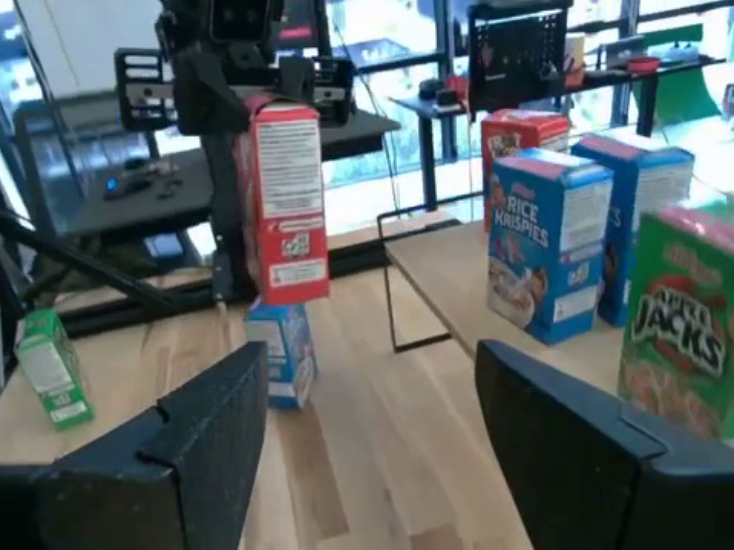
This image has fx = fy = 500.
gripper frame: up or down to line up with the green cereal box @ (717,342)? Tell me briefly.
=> Move down.
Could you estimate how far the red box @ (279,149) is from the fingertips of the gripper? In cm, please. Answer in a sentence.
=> The separation between the fingertips and the red box @ (279,149) measures 20.2 cm.
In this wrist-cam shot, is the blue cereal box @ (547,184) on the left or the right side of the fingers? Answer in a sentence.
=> To reach the blue cereal box @ (547,184), the hand has to go right.
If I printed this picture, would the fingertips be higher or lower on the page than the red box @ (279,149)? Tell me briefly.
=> In the picture, the fingertips appear lower than the red box @ (279,149).
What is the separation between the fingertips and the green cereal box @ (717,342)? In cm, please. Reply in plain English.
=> Distance from the fingertips to the green cereal box @ (717,342): 19.1 cm.
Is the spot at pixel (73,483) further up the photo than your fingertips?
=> No.
